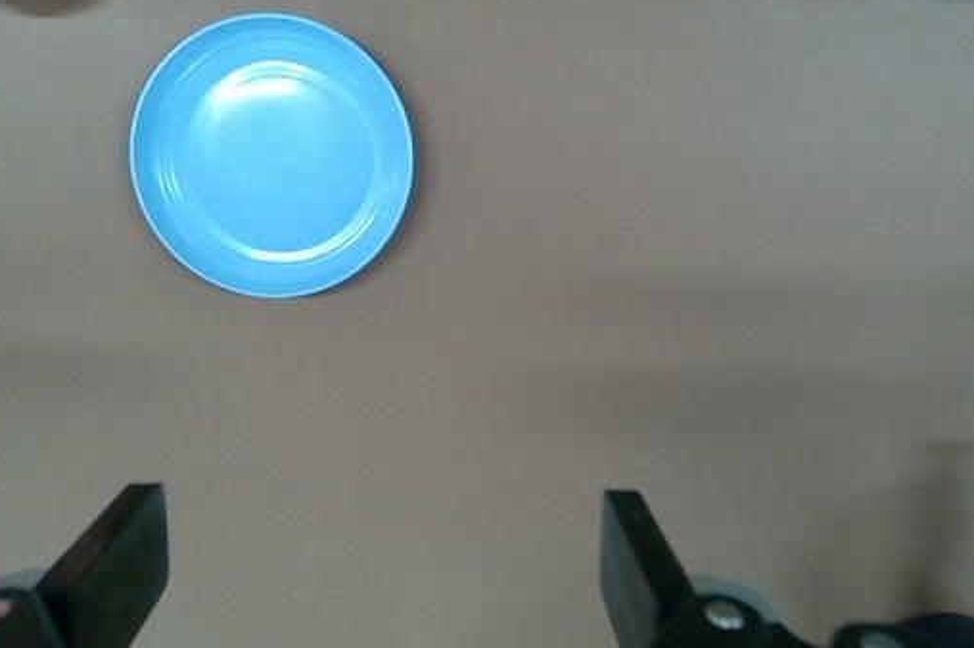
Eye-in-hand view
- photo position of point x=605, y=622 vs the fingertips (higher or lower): lower
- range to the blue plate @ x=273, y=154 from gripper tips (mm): 411
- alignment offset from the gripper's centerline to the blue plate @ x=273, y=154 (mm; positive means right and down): (-107, -75)
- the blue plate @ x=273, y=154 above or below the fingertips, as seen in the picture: above
